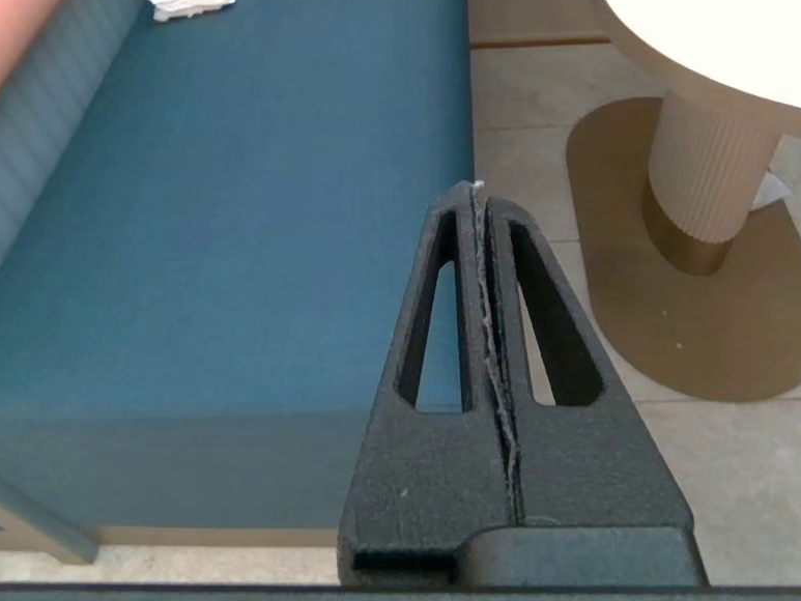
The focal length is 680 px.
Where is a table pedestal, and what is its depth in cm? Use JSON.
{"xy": [708, 296], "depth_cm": 115.8}
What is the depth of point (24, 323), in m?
0.665
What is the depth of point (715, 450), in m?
0.996
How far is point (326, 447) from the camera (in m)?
0.635
